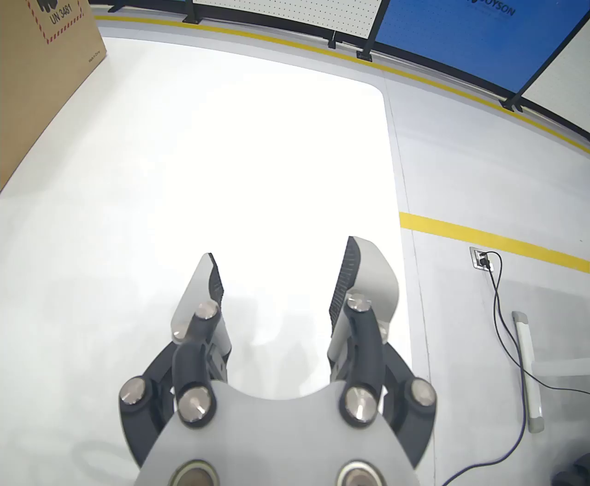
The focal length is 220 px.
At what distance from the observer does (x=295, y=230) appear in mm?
252

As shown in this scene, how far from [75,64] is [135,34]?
200.5 centimetres

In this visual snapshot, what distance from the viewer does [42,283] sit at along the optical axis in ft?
0.65

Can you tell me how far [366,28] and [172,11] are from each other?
1.56m

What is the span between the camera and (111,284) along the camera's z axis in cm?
20.6

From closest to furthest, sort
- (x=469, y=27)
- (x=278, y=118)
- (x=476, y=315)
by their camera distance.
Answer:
(x=278, y=118)
(x=476, y=315)
(x=469, y=27)

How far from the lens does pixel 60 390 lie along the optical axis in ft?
0.55

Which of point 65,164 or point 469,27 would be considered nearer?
point 65,164

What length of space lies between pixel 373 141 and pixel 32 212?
0.43 metres

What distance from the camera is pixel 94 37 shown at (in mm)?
309

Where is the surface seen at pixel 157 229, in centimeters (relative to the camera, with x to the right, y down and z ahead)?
(-13.0, -1.5, 23.3)

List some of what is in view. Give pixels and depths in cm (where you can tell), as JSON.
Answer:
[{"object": "floor socket", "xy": [481, 259], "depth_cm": 98.8}, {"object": "brown cardboard box", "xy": [37, 69]}]

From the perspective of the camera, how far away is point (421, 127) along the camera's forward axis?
4.817 feet

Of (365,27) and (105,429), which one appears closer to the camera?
(105,429)

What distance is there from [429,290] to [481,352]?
27.8cm

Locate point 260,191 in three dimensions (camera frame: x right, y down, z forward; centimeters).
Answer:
(-2.8, -6.3, 26.8)

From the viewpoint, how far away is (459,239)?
3.402ft

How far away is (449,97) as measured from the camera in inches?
67.02
